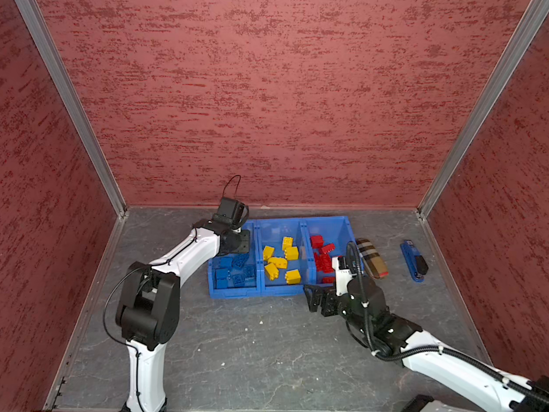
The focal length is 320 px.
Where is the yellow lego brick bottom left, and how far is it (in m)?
(293, 276), 1.008 m
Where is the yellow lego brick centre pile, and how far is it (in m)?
(291, 253), 1.065 m
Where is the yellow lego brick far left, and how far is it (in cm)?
(279, 262), 105.2 cm
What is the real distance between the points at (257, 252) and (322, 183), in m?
0.389
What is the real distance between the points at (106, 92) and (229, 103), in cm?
35.5
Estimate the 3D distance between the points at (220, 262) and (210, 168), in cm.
34.1
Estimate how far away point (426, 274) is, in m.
1.020
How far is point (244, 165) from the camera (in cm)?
111.7
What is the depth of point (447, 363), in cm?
51.8
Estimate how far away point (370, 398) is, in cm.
81.5
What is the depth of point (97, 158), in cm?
107.1
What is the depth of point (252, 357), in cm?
88.2
